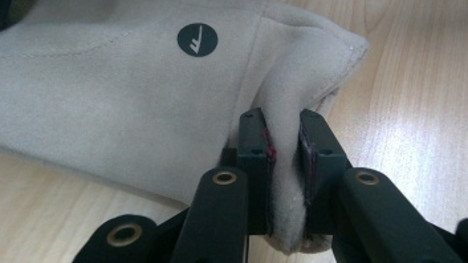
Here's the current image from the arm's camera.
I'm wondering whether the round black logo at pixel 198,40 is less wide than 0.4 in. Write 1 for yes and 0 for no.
0
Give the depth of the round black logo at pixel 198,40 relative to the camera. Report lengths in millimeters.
I'd say 170 mm.
